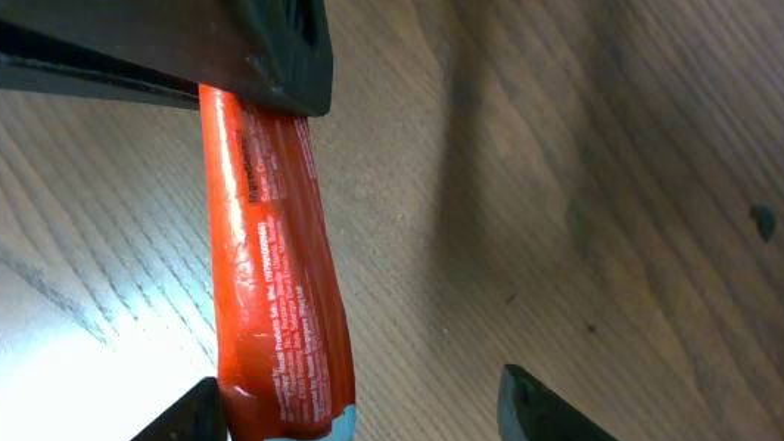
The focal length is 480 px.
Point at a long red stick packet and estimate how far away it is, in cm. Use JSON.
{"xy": [285, 348], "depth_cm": 8.0}
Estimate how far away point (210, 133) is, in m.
0.072
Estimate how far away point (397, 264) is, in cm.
20.8
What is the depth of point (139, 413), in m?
0.206
